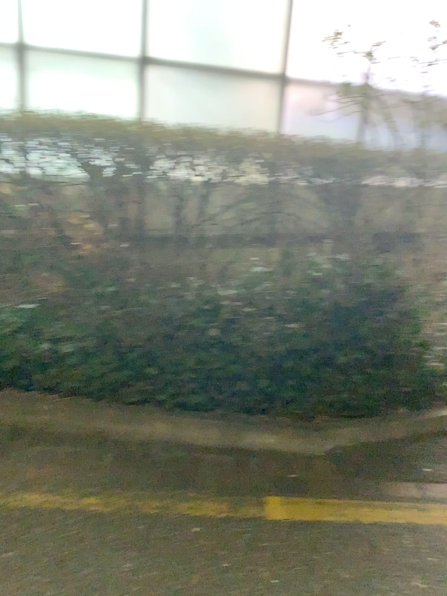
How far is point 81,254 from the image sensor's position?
2.39m

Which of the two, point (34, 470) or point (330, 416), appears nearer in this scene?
point (34, 470)

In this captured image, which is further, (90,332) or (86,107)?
(86,107)

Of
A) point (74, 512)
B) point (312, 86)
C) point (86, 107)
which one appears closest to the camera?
point (74, 512)

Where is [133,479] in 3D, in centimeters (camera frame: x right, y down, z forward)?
(-40, 85, 223)

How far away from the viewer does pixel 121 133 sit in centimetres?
217

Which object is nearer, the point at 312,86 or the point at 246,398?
the point at 246,398

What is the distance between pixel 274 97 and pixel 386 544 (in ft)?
9.52

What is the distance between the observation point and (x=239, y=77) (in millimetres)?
3455

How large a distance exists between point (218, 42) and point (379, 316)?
7.14 ft

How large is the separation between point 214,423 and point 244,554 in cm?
80

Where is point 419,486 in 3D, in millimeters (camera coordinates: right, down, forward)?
(941, 934, 2371)

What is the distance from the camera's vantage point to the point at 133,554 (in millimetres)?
1825

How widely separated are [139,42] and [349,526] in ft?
9.86

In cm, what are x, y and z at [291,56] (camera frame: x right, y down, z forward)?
(49, -167, 352)

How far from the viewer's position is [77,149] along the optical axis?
7.12ft

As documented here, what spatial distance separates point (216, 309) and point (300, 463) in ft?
2.84

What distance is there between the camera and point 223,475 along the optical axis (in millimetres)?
2312

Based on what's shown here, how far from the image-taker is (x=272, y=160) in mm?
2182

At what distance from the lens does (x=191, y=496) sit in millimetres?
2160

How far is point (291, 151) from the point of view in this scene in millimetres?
2184

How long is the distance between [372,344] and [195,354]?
0.91 meters

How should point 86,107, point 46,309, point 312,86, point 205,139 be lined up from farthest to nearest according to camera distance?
1. point 312,86
2. point 86,107
3. point 46,309
4. point 205,139
